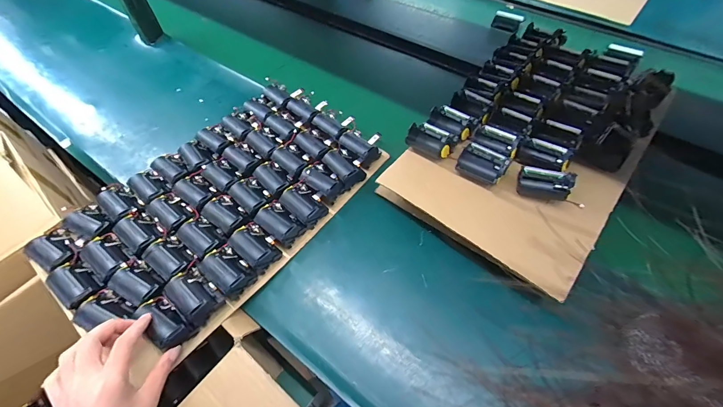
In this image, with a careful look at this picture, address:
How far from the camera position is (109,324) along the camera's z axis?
1.228 ft

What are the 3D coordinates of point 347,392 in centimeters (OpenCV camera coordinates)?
(-1.8, 23.7, 41.5)

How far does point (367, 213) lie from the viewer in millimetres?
553

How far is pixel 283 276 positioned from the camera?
50.3 cm

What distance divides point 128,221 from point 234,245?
6.64 inches

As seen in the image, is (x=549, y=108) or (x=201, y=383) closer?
(x=201, y=383)

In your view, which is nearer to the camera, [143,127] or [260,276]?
[260,276]

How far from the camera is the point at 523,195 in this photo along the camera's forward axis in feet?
1.581

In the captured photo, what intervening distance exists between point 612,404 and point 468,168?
0.345 m

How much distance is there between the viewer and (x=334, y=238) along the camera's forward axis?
53.6 centimetres

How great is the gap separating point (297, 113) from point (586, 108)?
0.502 m

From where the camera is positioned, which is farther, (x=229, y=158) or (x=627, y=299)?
(x=229, y=158)

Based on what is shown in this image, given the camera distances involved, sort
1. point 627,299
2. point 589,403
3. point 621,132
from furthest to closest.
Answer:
1. point 621,132
2. point 627,299
3. point 589,403

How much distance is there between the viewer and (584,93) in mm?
567

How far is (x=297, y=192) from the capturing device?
53.1 centimetres

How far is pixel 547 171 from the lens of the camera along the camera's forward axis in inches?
19.16

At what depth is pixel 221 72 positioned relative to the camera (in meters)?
0.753

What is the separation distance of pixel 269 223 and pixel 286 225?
27mm

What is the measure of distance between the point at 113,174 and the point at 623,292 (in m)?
0.869

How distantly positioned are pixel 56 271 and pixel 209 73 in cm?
50.6

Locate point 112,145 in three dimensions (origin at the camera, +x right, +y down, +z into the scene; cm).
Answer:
(-49.6, -11.5, 65.9)

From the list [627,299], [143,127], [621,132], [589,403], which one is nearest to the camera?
[589,403]

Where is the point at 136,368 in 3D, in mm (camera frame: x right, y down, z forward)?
(-285, 208, 418)
